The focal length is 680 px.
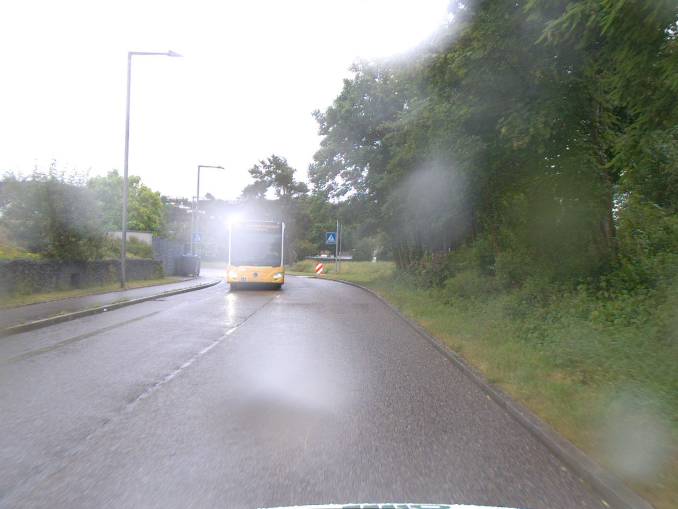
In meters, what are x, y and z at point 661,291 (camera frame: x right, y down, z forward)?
(5.47, 0.59, 11.43)

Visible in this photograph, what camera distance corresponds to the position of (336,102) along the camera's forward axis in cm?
3580

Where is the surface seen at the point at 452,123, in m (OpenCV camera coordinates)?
(2.29, -2.51, 13.68)

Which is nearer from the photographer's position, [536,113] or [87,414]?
[87,414]

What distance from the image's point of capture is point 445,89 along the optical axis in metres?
16.8

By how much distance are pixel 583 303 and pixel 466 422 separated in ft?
19.2

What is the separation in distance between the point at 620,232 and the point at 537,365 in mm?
8807

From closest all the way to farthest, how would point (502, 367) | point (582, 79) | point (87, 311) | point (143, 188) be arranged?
point (502, 367) < point (582, 79) < point (87, 311) < point (143, 188)

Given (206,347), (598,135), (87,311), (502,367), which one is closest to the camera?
(502,367)

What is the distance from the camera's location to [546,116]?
1226 cm

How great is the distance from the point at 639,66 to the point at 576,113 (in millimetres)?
3180

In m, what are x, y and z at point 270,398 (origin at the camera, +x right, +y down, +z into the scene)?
(-0.73, 1.45, 7.25)

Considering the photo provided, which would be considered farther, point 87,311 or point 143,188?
point 143,188

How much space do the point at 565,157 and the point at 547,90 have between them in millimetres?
2753

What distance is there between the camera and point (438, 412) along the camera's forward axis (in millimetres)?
6741

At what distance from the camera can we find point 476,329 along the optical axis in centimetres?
1215

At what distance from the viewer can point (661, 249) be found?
1461cm

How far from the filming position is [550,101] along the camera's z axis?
12071 mm

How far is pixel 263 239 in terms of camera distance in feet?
102

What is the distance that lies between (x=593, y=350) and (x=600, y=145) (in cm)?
700

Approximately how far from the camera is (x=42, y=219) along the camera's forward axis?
2128 centimetres

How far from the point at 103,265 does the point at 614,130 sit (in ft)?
60.2
